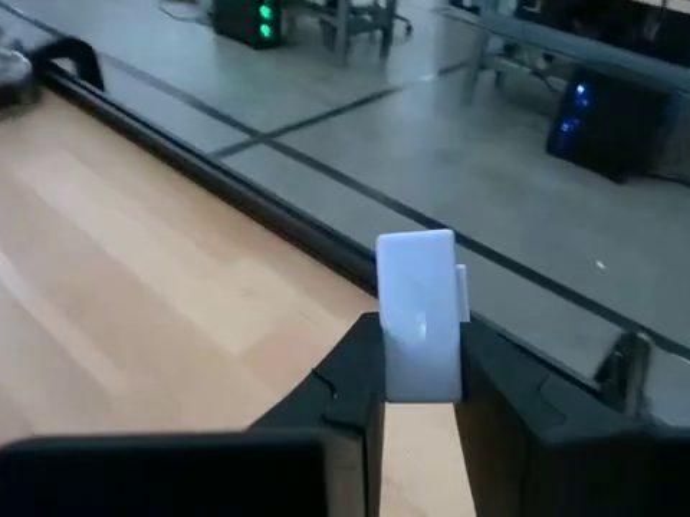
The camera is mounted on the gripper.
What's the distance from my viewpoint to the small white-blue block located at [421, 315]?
approximately 9.2 centimeters
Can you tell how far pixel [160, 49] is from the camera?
approximately 308.3 centimeters
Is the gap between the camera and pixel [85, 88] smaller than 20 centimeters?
no
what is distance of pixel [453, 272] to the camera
approximately 9.4 centimeters
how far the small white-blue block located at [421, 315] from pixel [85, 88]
approximately 53.5 centimeters
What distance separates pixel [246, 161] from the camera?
approximately 212.9 centimeters
